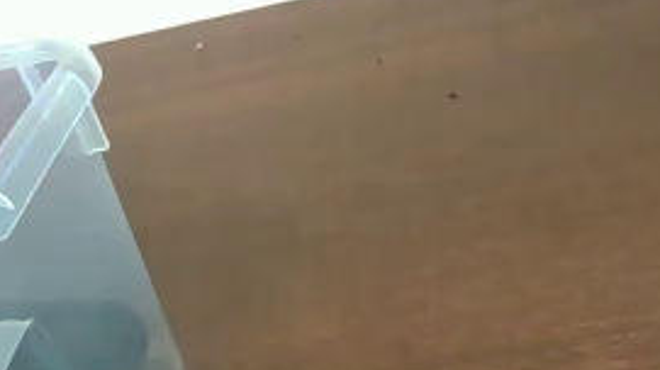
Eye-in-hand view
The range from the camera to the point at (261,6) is 24.3 in.
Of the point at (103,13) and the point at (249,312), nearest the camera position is the point at (249,312).
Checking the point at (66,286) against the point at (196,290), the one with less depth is the point at (66,286).
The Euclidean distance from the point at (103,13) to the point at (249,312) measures 14.1 in.
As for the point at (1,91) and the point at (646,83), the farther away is the point at (646,83).
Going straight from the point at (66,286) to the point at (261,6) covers 16.0 in.
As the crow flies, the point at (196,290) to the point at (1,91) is 5.1 in.
